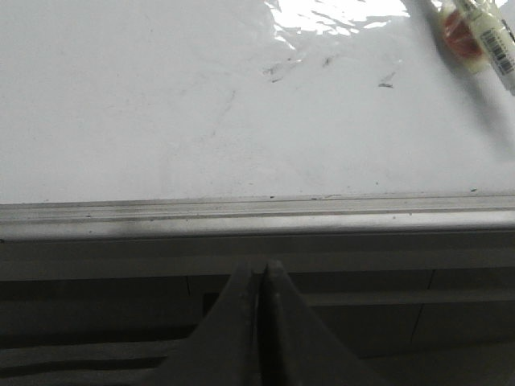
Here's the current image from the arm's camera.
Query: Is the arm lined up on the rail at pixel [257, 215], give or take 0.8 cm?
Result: nope
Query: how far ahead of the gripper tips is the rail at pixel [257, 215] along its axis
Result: That'd be 8.7 cm.
